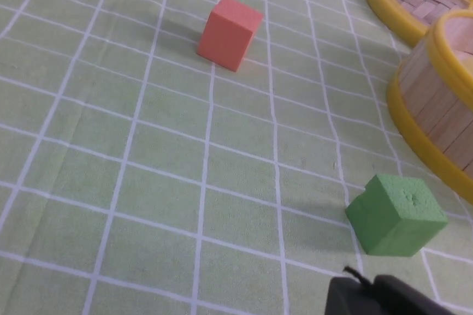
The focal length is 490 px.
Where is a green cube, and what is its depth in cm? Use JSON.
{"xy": [396, 215], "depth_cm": 27.0}
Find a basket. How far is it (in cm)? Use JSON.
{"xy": [449, 123], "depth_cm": 35.7}
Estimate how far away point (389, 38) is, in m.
0.525
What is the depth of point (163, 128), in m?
0.309
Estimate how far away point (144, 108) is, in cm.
31.8
